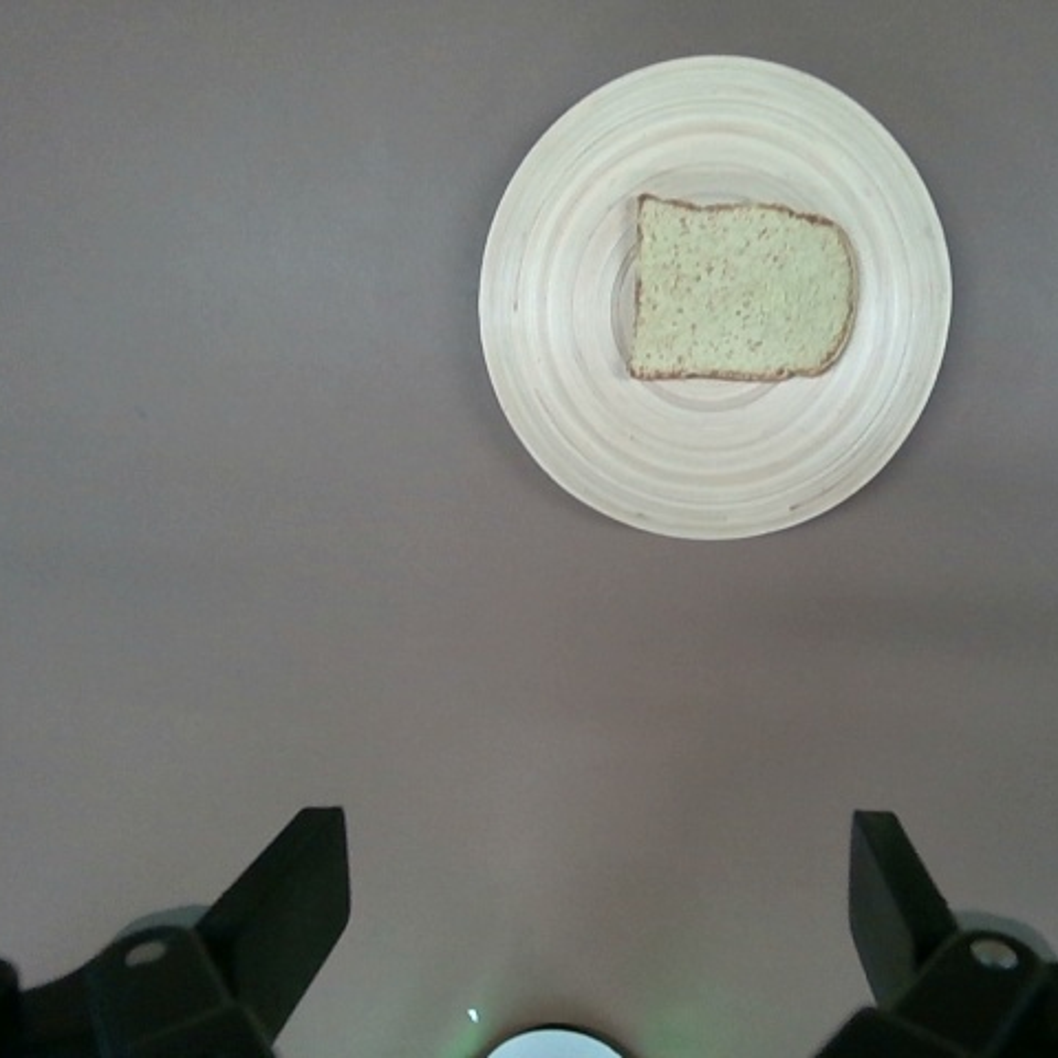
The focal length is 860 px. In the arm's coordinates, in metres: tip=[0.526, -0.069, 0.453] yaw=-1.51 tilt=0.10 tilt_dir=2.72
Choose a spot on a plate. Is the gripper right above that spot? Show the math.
Plate: at (693, 457)
Going straight down, the gripper lands at: (665, 521)
Gap right in the image ≈ 0.020 m
Gap up in the image ≈ 0.043 m
Image right, in the arm's axes = (cos(yaw), sin(yaw)) = (cos(-1.51), sin(-1.51)) = (0.061, -0.998)
Image up, in the arm's axes = (-sin(yaw), cos(yaw)) = (0.998, 0.061)
Move = gap right × image right + gap up × image up = 0.020 × (0.061, -0.998) + 0.043 × (0.998, 0.061) = (0.044, -0.017) m
Goal = tip + move = (0.526, -0.069) + (0.044, -0.017) = (0.570, -0.086) m
Distance to move = √(0.044² + (-0.017)²) = 0.047 m
Lined up (within 0.02 m)? 0.047 ≥ 0.02, so no
